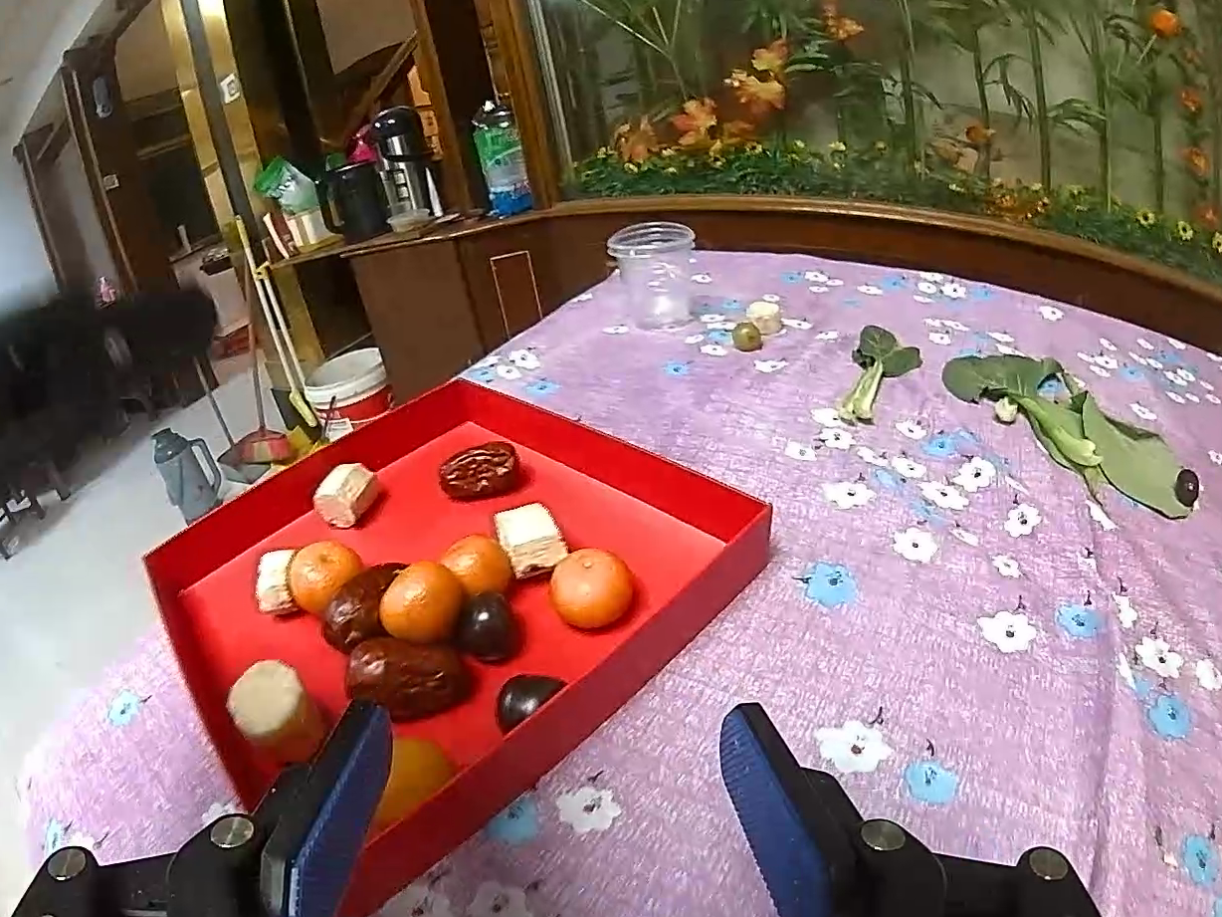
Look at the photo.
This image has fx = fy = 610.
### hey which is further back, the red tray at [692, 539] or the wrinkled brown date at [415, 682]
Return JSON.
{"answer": "red tray"}

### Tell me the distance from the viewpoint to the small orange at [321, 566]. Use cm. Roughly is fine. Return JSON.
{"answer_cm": 27}

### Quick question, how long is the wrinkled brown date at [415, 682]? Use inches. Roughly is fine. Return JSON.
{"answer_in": 2}

